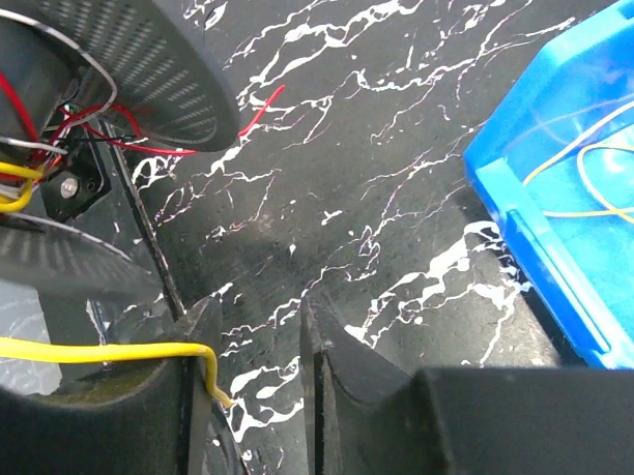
- Is the blue plastic bin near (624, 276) found on the right side of the jaws from the camera's view?
- Yes.
- What forward advance puts the fingertips level with the blue plastic bin?
- Approx. 57 millimeters.
